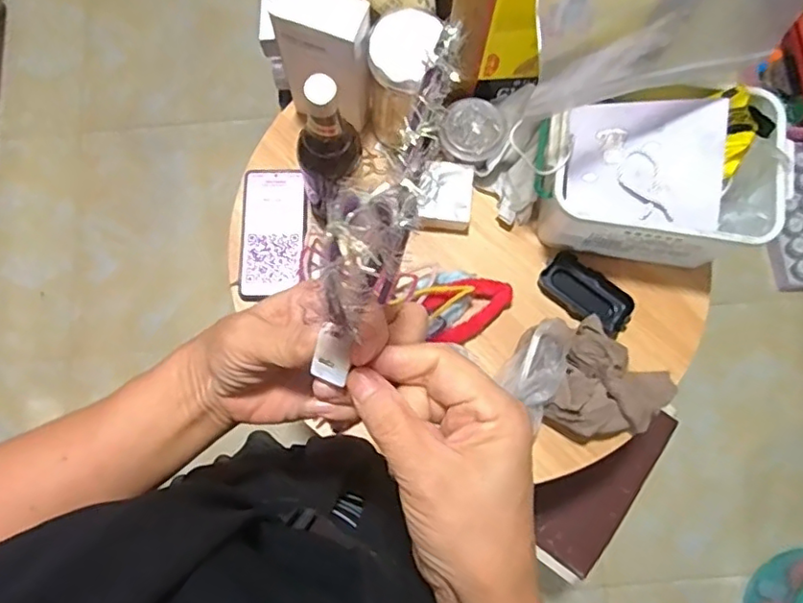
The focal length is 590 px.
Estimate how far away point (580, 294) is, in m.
0.681
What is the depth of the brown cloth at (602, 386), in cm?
63.9
